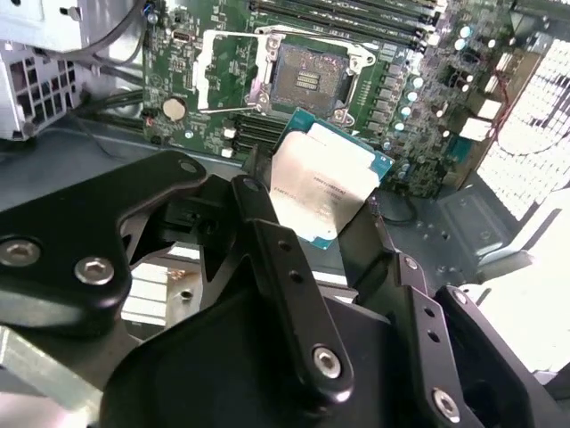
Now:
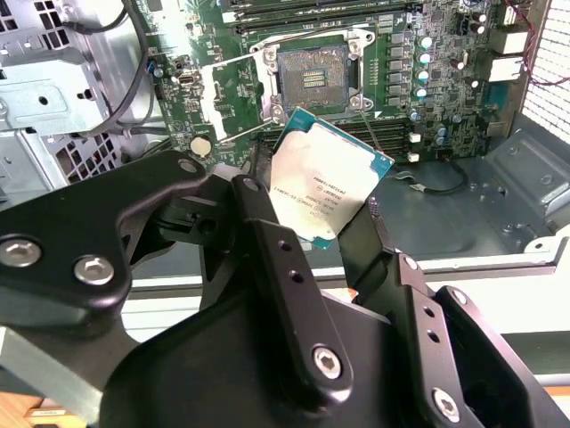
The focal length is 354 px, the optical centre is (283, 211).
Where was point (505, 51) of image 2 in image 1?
[479, 113]
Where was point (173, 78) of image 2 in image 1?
[167, 30]
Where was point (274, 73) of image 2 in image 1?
[272, 62]
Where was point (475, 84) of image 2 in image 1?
[446, 133]
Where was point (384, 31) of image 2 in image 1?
[384, 59]
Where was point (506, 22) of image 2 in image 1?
[486, 89]
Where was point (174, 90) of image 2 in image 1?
[163, 42]
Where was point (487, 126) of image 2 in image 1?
[445, 174]
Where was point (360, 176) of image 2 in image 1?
moved
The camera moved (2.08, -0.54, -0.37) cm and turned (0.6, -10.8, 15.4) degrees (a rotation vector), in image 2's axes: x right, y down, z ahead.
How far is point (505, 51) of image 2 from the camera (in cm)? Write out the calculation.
In image 1: (479, 113)
Lens distortion: small
Without the rotation = (479, 113) rotated by (-0.6, 10.8, -15.4) degrees = (537, 41)
Shift in x = 537 - 505 = 32 px
Pixels from centre = 537 - 283 = 254 px
Depth = (focal length · move right - pixels from centre · move ahead) / shift = (354 · 2.08 - 254 · (-0.37)) / 32 = (736.32 - (-93.98)) / 32 = 830.3 / 32 = 25.9 cm
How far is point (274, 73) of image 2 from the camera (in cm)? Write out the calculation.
In image 1: (272, 62)
Lens distortion: small
Without the rotation = (272, 62) rotated by (-0.6, 10.8, -15.4) degrees = (299, 65)
Shift in x = 299 - 274 = 25 px
Pixels from centre = 299 - 283 = 16 px
Depth = (focal length · move right - pixels from centre · move ahead) / shift = (354 · 2.08 - 16 · (-0.37)) / 25 = (736.32 - (-5.92)) / 25 = 742.24 / 25 = 29.7 cm
